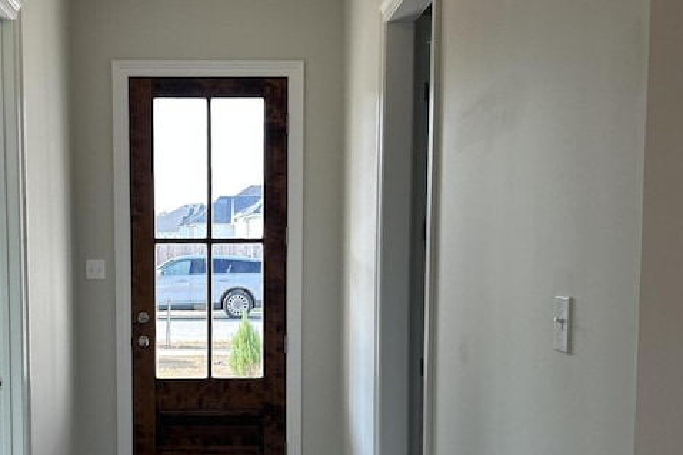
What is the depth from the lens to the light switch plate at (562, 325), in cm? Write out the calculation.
Opposite edges: (563, 295), (562, 354)
Actual span across the view: about 10.9 cm
Span in the image = sqrt((563 - 562)^2 + (354 - 295)^2) = 59 px
Focal length: about 850 px
Depth = focal length * actual span / span in the image = 850 * 10.9 / 59 = 157.0 cm
